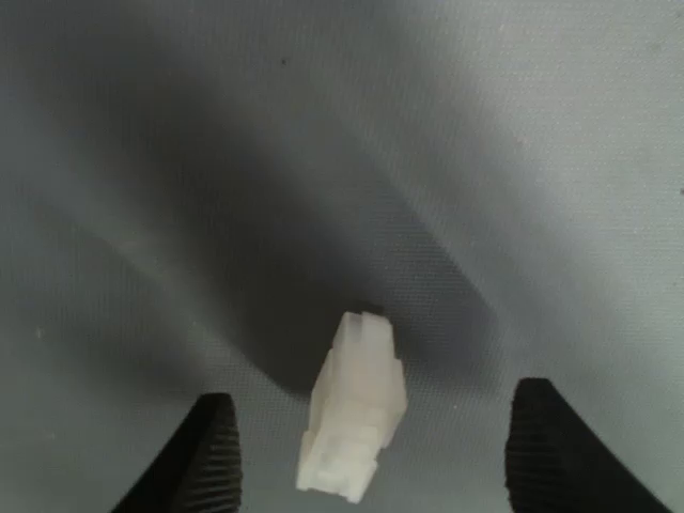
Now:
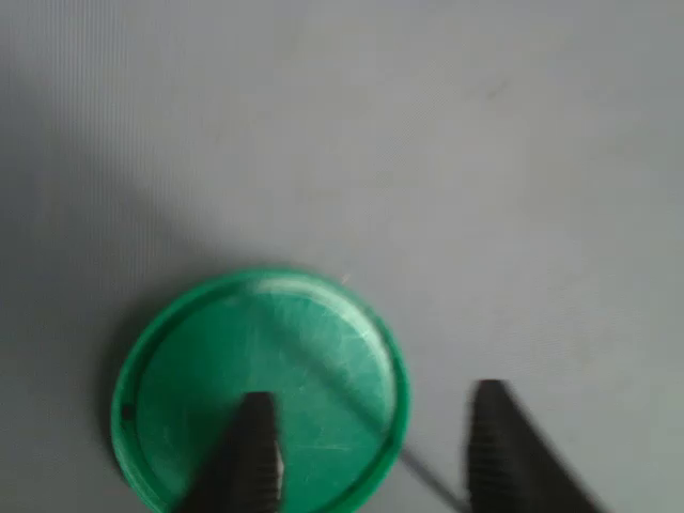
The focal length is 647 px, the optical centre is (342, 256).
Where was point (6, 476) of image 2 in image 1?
out of view
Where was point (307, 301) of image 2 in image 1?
out of view
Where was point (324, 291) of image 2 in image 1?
out of view
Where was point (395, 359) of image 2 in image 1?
out of view
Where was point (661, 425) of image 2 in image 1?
out of view
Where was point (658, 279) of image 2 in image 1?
out of view
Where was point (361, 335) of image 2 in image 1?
out of view
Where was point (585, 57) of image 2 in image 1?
out of view
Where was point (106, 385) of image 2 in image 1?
out of view
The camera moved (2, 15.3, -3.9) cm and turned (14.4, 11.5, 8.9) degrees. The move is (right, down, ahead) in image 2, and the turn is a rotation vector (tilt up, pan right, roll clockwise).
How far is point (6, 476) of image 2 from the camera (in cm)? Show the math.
Same point in image 1: out of view, so can't triangulate
Depth ≈ 18.6 cm
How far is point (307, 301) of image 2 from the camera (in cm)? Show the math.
Same point in image 1: out of view, so can't triangulate
Depth ≈ 19.0 cm
